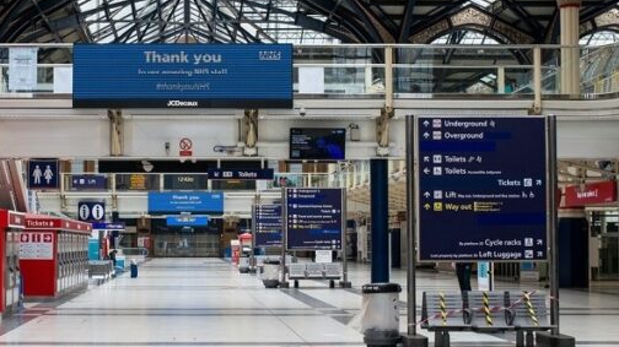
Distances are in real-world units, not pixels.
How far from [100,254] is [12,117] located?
2726 centimetres

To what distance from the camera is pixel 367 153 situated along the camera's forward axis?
21.1 meters

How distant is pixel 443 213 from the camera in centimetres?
1344

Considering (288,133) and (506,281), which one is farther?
(506,281)

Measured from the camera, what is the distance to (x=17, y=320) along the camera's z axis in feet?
58.8

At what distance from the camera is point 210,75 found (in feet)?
62.6

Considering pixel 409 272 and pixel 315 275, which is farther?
pixel 315 275

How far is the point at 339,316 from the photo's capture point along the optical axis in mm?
19428

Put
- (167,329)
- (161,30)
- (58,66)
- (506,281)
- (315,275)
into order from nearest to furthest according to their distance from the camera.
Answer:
(167,329) → (58,66) → (315,275) → (506,281) → (161,30)

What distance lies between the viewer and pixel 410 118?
13.4m

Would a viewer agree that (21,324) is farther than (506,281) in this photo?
No

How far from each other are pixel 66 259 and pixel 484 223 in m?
16.9

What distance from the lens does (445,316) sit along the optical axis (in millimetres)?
13593

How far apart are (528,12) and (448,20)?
4.12 metres

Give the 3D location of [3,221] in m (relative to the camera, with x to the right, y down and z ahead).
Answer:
(-6.10, 0.95, 18.22)

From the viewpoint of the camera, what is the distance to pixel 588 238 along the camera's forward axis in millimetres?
33290

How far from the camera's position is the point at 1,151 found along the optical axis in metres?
19.8

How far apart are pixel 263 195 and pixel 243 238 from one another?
173 inches

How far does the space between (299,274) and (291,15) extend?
1078 inches

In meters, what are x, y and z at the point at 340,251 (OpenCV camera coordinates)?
(1.01, 2.62, 31.69)

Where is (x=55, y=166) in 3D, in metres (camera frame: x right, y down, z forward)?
(-6.94, -0.21, 25.24)

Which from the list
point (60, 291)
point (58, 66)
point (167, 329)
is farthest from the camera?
point (60, 291)

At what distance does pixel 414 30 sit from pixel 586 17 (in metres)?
8.23
